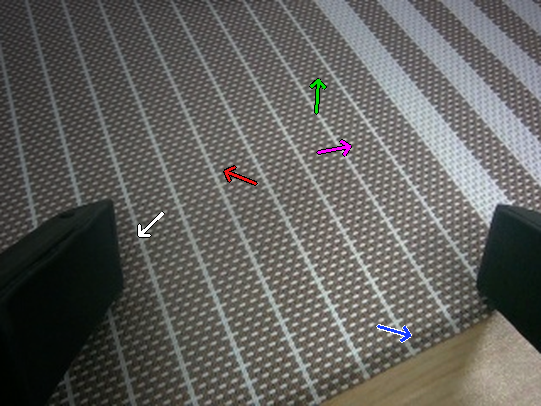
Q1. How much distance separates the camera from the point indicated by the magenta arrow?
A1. 117 millimetres

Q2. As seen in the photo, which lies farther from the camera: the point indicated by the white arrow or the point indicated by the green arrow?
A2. the point indicated by the green arrow

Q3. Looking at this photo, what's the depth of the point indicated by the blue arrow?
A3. 92 millimetres

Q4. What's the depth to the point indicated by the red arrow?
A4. 112 millimetres

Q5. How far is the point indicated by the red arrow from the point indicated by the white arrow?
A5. 31 millimetres

